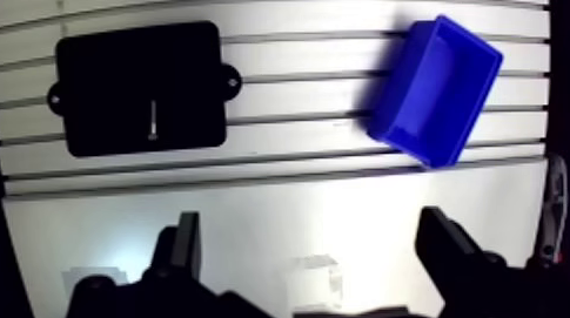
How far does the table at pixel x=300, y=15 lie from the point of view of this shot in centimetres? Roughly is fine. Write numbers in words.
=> Fifty-three centimetres.
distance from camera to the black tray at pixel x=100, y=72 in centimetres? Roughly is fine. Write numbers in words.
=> Fifty centimetres.
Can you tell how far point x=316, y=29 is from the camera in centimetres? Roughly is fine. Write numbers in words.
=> Fifty-three centimetres.
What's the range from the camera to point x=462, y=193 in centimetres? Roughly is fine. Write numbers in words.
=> Sixty centimetres.
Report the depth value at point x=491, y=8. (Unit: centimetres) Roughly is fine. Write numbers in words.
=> Fifty-five centimetres.
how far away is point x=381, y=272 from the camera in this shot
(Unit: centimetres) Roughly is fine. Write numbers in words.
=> Sixty-two centimetres.
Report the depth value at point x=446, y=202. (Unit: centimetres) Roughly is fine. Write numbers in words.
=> Sixty centimetres.
